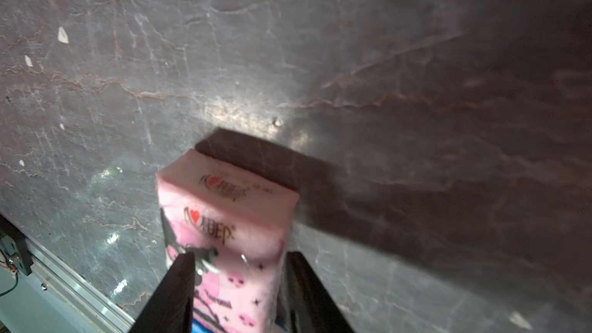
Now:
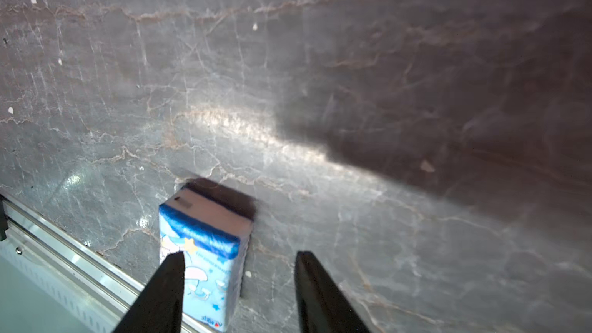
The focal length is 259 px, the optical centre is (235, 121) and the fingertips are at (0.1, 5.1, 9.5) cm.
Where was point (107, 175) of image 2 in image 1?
[119, 240]
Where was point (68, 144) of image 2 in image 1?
[78, 203]
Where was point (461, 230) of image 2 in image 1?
out of view
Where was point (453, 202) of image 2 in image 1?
out of view
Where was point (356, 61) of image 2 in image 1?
[419, 183]
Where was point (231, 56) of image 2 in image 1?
[248, 150]
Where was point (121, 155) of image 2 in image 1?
[132, 225]
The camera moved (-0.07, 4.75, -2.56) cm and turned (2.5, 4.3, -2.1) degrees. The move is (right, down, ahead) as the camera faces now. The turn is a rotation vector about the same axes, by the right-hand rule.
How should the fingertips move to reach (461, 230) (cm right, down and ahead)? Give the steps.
Same point in image 1: out of view, so can't triangulate
Depth ≈ 11.3 cm
Right of the camera ≈ 9.9 cm
Down from the camera ≈ 4.5 cm
From the fingertips = (right, down, depth) − fingertips = (9.9, 4.5, 11.3) − (0.1, 5.1, 9.5) = (9.8, -0.6, 1.8) cm
Between the fingers? no
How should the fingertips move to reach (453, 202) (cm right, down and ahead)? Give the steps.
Same point in image 1: out of view, so can't triangulate
Depth ≈ 11.1 cm
Right of the camera ≈ 9.4 cm
Down from the camera ≈ 3.3 cm
From the fingertips = (right, down, depth) − fingertips = (9.4, 3.3, 11.1) − (0.1, 5.1, 9.5) = (9.3, -1.8, 1.6) cm
Between the fingers? no
